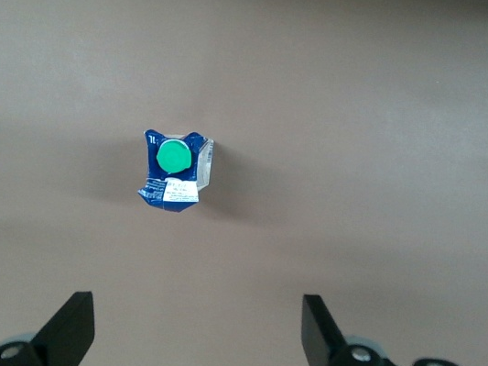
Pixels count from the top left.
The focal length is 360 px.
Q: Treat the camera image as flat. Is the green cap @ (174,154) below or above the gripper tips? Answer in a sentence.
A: The green cap @ (174,154) appears above the gripper tips in the camera image.
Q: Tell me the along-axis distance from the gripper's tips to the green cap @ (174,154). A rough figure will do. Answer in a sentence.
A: Moving straight along its axis, the tool tip reaches the level of the green cap @ (174,154) after 19 cm.
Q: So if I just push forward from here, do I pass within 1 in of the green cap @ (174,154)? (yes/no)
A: No.
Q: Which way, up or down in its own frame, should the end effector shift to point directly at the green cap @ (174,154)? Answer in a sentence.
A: For pointing at the green cap @ (174,154), the required vertical shift in the gripper frame is up.
